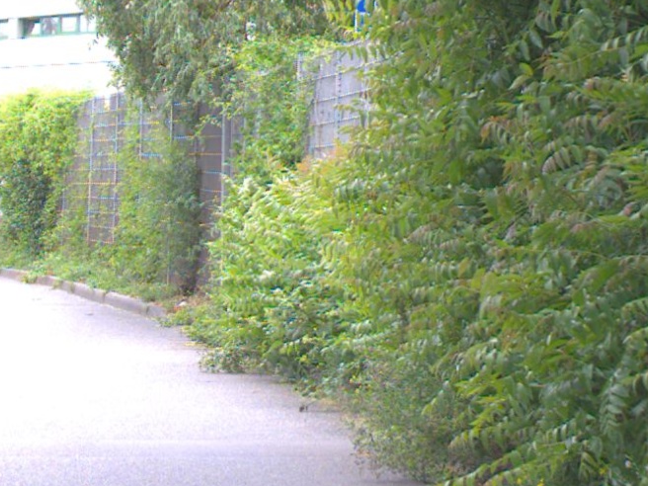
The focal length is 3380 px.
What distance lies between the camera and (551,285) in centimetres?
1388

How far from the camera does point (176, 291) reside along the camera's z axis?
139 ft

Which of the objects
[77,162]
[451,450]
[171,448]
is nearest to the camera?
[451,450]

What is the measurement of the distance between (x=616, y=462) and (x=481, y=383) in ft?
10.3

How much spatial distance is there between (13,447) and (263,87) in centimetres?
1613

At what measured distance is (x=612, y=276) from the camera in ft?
43.0

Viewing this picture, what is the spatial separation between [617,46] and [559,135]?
1.29 meters

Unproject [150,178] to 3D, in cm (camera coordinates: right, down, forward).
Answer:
(-235, -86, 4579)

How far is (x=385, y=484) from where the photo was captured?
58.1 feet

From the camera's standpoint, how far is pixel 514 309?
44.6ft

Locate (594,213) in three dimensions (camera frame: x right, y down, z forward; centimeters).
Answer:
(99, -11, 1244)

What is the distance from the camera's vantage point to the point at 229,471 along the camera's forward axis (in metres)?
18.6

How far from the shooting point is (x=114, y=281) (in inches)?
1798

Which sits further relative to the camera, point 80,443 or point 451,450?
point 80,443

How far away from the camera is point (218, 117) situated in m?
39.1

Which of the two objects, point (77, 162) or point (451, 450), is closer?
point (451, 450)

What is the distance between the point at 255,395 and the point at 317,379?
522 mm

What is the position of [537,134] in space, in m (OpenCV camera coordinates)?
(0.90, -0.45, 14.37)

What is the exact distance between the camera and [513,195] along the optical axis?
595 inches

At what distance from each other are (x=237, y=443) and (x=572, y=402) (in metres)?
7.72

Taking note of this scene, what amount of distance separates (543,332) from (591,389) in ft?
1.73

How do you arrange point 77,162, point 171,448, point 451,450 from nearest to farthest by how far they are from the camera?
point 451,450, point 171,448, point 77,162
